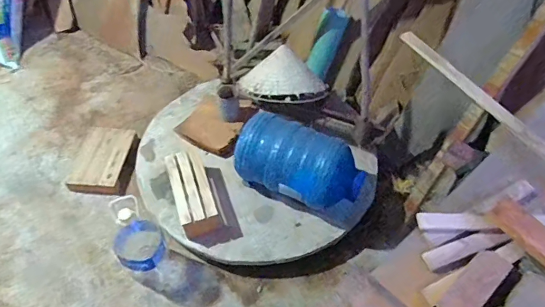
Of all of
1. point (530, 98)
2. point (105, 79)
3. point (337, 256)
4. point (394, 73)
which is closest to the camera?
point (530, 98)

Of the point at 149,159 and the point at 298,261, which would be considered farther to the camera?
the point at 149,159

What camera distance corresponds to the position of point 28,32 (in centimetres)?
223.3

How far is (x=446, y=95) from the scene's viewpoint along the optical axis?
1.601 metres

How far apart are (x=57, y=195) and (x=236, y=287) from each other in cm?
84.3

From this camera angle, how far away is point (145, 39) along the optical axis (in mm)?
2225

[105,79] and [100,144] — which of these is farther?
[105,79]

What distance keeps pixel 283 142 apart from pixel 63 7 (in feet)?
5.365

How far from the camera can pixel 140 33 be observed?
7.241 ft

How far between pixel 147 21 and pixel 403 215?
5.308ft

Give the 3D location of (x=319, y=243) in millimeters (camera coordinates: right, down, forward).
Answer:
(169, 328, 1494)

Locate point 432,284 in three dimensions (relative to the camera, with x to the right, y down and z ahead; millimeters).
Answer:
(312, 255, 804)

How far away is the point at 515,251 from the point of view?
82.9 cm

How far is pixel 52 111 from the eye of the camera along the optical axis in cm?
197.8

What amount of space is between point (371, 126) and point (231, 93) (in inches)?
23.31

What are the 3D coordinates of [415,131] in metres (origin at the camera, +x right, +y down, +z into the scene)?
(0.608, -0.093, 1.748)

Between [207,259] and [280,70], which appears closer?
[207,259]

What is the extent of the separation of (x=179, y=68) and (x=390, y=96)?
107.7cm

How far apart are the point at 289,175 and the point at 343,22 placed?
725 millimetres

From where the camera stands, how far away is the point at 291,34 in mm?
2086

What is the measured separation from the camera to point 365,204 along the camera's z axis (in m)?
1.576

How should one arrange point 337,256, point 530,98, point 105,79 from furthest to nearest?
1. point 105,79
2. point 337,256
3. point 530,98

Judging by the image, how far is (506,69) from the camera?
1.383 meters
